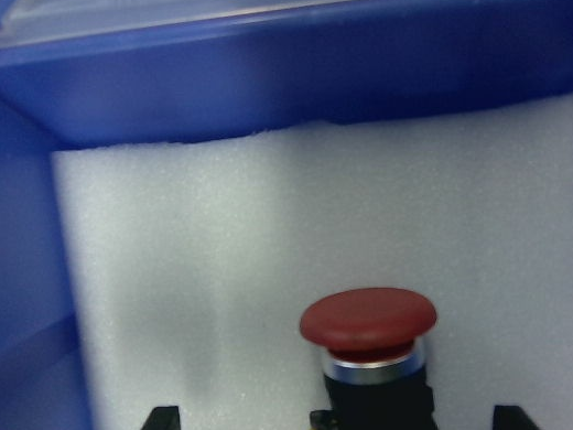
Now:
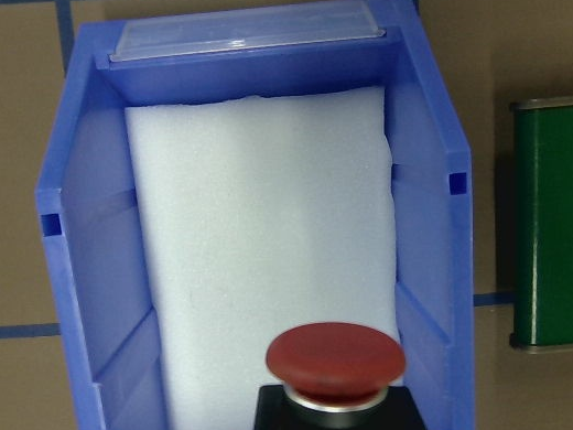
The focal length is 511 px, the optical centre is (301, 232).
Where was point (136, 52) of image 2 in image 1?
[49, 27]
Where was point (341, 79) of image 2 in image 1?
[506, 79]
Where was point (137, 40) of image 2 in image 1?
[56, 4]
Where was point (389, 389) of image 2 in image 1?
on the gripper
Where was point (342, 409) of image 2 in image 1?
moved
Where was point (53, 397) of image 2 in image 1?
out of view
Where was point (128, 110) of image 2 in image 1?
[56, 156]
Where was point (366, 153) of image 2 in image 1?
[556, 235]
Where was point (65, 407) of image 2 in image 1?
out of view
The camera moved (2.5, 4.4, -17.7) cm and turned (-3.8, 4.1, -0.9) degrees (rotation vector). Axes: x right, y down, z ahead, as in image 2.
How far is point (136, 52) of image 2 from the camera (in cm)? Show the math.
Same point in image 1: (49, 27)
Lens distortion: small
Without the rotation = (49, 27) rotated by (3.8, -4.1, 0.9) degrees = (-3, -27)
Parallax in x = -3 - 136 = -139 px
Pixels from centre = -3 - 301 = -304 px
Depth = (focal length * move right - pixels from centre * move ahead) / parallax = (511 * 2.5 - (-304) * (-17.7)) / (-139) = (1277.5 - 5380.8) / (-139) = -4103.3 / (-139) = 29.5 cm
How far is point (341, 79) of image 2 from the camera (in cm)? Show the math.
Same point in image 1: (506, 79)
Lens distortion: small
Without the rotation = (506, 79) rotated by (3.8, -4.1, 0.9) degrees = (471, 49)
Parallax in x = 471 - 341 = 130 px
Pixels from centre = 471 - 301 = 170 px
Depth = (focal length * move right - pixels from centre * move ahead) / parallax = (511 * 2.5 - 170 * (-17.7)) / 130 = (1277.5 - (-3009)) / 130 = 4286.5 / 130 = 33.0 cm
